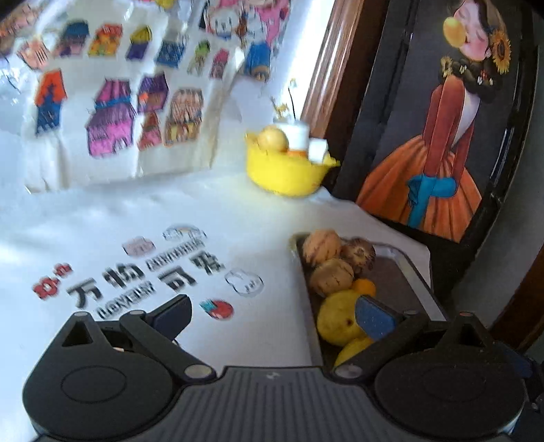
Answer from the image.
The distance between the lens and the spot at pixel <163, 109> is 14.0 inches.
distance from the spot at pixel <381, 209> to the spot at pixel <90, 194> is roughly 35.3 inches
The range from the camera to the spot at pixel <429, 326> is 3.2 inches.
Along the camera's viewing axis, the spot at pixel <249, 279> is 11.1 inches out.
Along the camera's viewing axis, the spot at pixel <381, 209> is 35.4 inches out.
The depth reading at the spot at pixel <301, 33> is 20.8 inches.
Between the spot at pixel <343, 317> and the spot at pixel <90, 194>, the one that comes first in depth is the spot at pixel <343, 317>.
